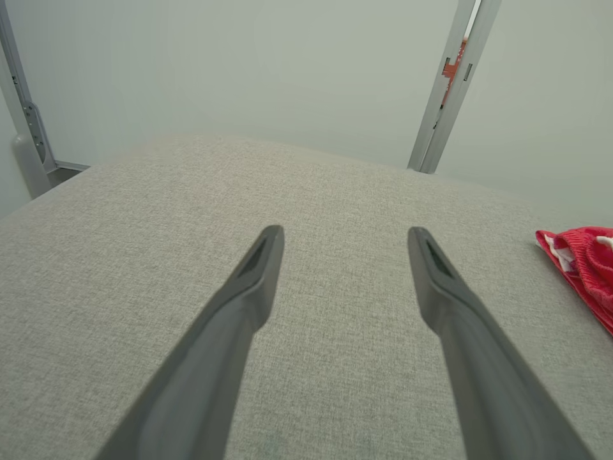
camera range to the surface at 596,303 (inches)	9.2
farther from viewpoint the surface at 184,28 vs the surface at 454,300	surface at 184,28
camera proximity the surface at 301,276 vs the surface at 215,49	surface at 301,276
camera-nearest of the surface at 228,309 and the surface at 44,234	surface at 228,309
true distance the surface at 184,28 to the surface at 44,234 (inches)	23.6
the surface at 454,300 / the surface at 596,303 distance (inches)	10.4
